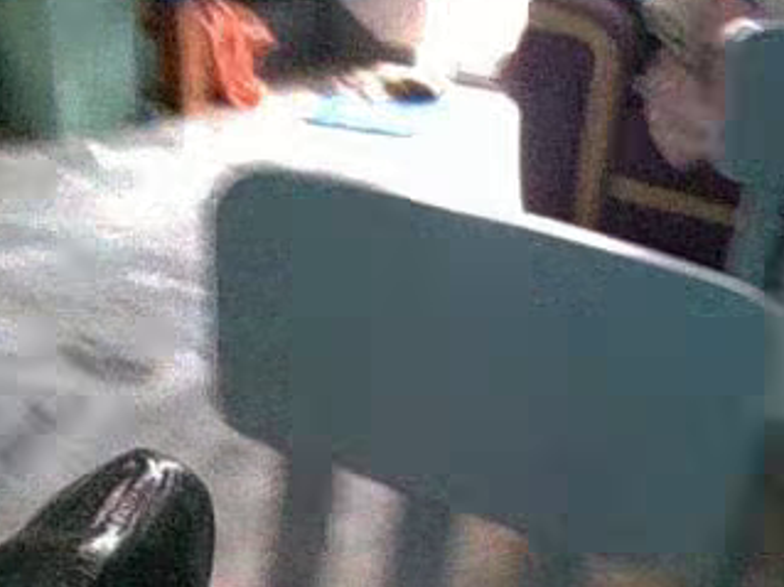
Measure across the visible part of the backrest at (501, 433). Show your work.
Real size ≈ 35.3 cm
Opposite edges: (216, 378), (728, 478)
Size in pixels = √((728 − 216)² + (478 − 378)²) = 522 px
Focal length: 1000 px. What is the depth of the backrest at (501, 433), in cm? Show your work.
Depth = focal length × real size / size in pixels = 1000 × 35.3 / 522 = 67.6 cm
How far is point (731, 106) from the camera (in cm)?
122.2
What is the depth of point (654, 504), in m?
0.608
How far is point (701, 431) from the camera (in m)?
0.583
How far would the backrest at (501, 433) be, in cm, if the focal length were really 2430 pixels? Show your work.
Depth = focal length × real size / size in pixels = 2430 × 35.3 / 522 = 164.3 cm
